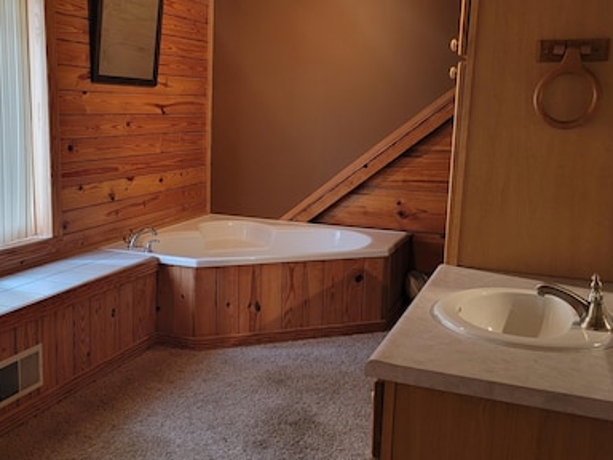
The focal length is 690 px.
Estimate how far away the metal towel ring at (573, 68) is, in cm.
201.0
